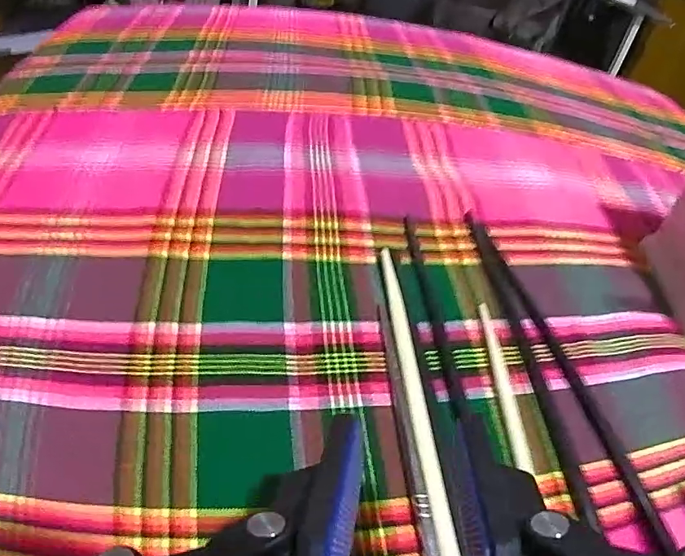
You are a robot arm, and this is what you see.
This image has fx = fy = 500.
[request] Estimate how far from the lens the surface at column 164, row 231 is. Use centimeters. Tell me briefly.
[reply] Approximately 23.2 cm.
[request] State how much farther from the camera the surface at column 662, row 27 is than the surface at column 512, row 78. Use centimeters. Tell me briefly.
[reply] About 70.6 cm.
[request] How far off is the surface at column 446, row 264 from the surface at column 662, row 27? Use centimeters. Tell me briefly.
[reply] Close to 149.0 cm.
[request] How far does the surface at column 269, row 225 lie from the point of view of this shot? Use centimeters. Tell me briefly.
[reply] Close to 24.5 cm.
